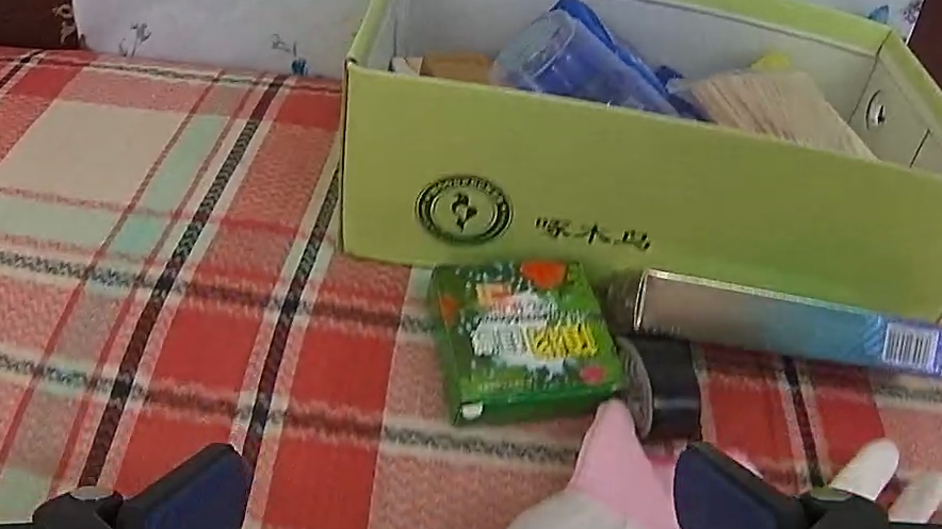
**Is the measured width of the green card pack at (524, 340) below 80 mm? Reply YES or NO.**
YES

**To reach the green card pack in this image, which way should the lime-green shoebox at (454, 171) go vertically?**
down

